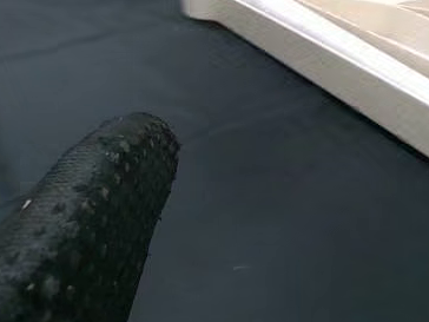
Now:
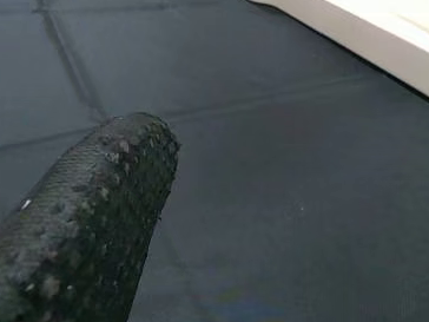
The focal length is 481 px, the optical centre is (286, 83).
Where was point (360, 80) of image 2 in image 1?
[306, 101]
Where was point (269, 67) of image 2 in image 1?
[206, 100]
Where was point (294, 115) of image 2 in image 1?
[227, 157]
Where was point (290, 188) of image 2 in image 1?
[213, 257]
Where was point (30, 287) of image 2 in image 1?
on the gripper
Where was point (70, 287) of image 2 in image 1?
on the gripper
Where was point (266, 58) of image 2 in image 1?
[204, 88]
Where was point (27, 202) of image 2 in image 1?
on the gripper
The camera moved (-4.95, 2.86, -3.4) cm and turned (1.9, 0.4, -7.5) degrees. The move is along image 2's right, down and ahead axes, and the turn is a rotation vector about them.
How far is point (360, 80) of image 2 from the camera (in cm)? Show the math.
Match in image 1: (306, 101)
Lens distortion: small
With the camera's turn undone = (306, 101) rotated by (-1.9, -0.4, 7.5) degrees = (299, 119)
Shift in x = 299 - 360 = -61 px
Pixels from centre = 299 - 286 = 13 px
Depth = (focal length × move right - pixels from centre × move ahead) / shift = (481 × (-4.95) - 13 × (-3.4)) / (-61) = (-2380.95 - (-44.2)) / (-61) = -2336.75 / (-61) = 38.3 cm
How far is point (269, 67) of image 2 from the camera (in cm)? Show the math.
Match in image 1: (206, 100)
Lens distortion: small
With the camera's turn undone = (206, 100) rotated by (-1.9, -0.4, 7.5) degrees = (200, 105)
Shift in x = 200 - 269 = -69 px
Pixels from centre = 200 - 286 = -86 px
Depth = (focal length × move right - pixels from centre × move ahead) / shift = (481 × (-4.95) - (-86) × (-3.4)) / (-69) = (-2380.95 - 292.4) / (-69) = -2673.35 / (-69) = 38.7 cm
